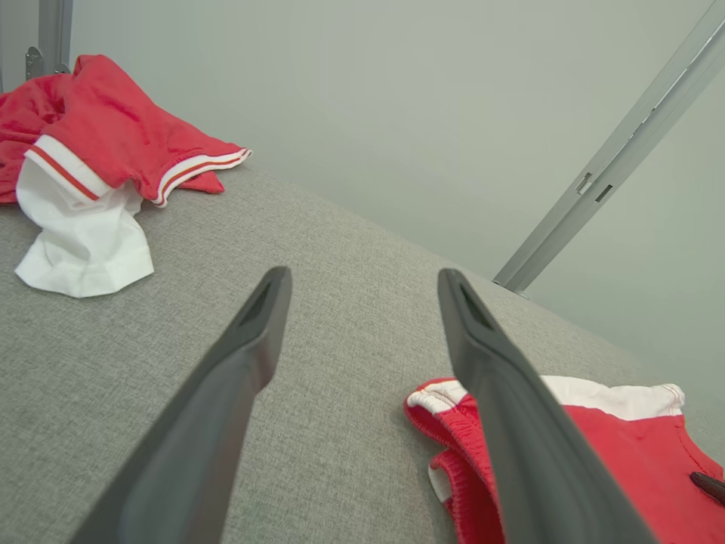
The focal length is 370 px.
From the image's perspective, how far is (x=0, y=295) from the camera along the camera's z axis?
179mm

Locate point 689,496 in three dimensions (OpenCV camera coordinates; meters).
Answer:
(0.257, 0.177, 0.289)

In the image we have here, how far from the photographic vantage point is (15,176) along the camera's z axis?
0.209 m

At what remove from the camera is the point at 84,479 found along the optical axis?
0.144m

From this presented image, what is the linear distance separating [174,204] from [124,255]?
3.64 inches

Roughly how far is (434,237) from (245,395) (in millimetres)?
695

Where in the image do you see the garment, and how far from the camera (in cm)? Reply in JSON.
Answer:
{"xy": [620, 462], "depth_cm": 27.6}

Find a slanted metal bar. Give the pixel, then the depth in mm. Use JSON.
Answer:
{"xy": [620, 150], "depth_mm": 612}

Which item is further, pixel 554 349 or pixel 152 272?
pixel 554 349

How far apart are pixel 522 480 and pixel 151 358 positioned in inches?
7.43

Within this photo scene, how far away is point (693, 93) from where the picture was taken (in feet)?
1.817

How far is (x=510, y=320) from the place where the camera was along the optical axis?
38.4cm

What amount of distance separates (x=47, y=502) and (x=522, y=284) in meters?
0.786

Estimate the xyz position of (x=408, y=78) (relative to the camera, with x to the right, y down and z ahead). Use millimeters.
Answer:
(76, -320, 598)

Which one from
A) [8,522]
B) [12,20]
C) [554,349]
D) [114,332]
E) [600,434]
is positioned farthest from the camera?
[12,20]

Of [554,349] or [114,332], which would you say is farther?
[554,349]

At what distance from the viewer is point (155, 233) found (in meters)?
0.259

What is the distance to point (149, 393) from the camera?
0.583 feet

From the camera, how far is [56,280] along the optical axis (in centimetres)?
19.0
